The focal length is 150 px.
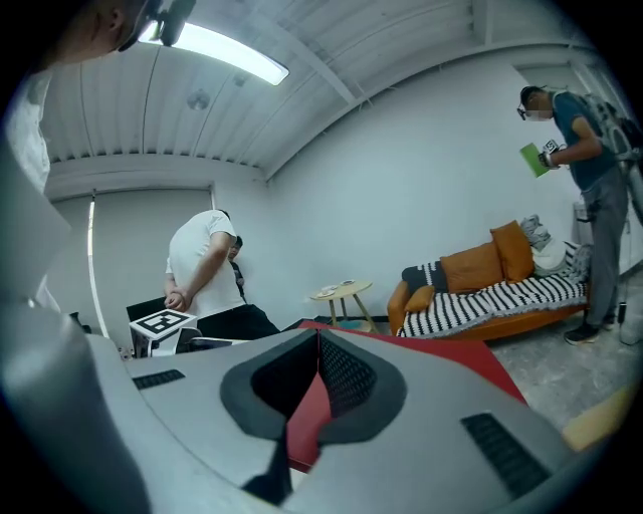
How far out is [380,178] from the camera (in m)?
1.558

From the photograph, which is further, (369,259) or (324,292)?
(369,259)

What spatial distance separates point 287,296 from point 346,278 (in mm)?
1093

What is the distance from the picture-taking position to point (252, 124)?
153.7cm

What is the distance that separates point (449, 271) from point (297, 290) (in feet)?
7.324

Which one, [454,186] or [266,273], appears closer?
[454,186]

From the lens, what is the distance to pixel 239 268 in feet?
6.609

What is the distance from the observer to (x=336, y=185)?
191.4 centimetres

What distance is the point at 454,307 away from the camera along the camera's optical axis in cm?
87.6

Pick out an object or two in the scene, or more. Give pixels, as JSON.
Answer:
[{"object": "red cover", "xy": [452, 356]}]

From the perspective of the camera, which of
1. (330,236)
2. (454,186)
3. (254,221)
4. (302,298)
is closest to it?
(454,186)

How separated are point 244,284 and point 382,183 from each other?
221.1 centimetres

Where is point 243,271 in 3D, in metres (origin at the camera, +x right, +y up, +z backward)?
(-1.101, -0.231, -2.046)

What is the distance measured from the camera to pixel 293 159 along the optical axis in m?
2.276

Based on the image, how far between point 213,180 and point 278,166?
1083 millimetres

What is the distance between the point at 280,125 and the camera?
1.707 m

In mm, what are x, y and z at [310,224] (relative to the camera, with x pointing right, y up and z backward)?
(-140, 469, -2254)

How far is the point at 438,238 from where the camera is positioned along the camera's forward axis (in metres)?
1.299
